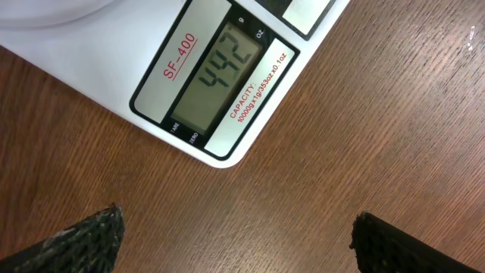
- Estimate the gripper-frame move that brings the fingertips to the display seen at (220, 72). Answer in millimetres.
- 10 millimetres to the left, 48 millimetres up, 48 millimetres forward
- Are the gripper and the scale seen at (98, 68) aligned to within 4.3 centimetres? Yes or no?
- No
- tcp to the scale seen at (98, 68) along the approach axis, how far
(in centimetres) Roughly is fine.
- About 4 centimetres
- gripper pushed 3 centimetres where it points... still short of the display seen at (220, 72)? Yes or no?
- Yes
